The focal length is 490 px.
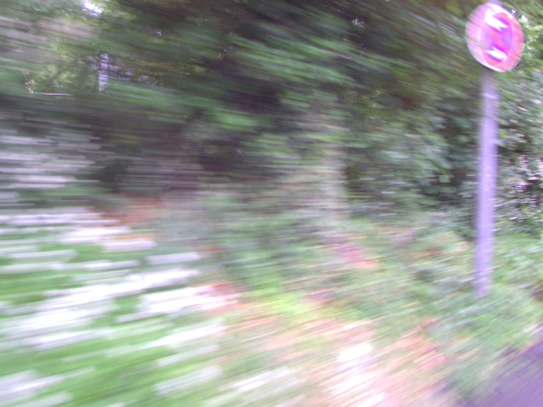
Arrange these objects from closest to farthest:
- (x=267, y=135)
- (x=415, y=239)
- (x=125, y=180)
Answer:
(x=267, y=135), (x=125, y=180), (x=415, y=239)

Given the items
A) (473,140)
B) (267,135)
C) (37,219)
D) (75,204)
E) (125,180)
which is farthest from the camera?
(473,140)

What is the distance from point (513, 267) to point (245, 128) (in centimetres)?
550

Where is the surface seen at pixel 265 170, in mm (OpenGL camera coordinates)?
(-68, 315, -4871)

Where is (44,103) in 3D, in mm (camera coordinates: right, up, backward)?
(-2169, 922, -4415)

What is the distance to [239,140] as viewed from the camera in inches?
197

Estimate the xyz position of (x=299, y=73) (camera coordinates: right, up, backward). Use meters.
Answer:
(0.23, 1.05, -4.18)

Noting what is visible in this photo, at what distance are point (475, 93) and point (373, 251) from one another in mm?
4833

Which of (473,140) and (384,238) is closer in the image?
(384,238)

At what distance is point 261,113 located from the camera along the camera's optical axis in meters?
4.55

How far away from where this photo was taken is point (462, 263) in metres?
6.82

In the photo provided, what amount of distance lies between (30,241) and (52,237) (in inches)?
8.0

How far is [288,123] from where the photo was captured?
4.82 metres

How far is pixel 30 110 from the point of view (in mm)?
3862

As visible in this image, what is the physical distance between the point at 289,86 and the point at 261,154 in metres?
0.68

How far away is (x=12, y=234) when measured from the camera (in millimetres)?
3431

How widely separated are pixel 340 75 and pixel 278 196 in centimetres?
119

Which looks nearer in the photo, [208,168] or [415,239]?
[415,239]

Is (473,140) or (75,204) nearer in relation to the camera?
(75,204)

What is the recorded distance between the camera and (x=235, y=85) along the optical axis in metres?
4.76

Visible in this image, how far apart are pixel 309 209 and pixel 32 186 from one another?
2476mm

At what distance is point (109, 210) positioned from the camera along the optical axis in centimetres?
468

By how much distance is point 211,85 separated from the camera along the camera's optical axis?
448 cm
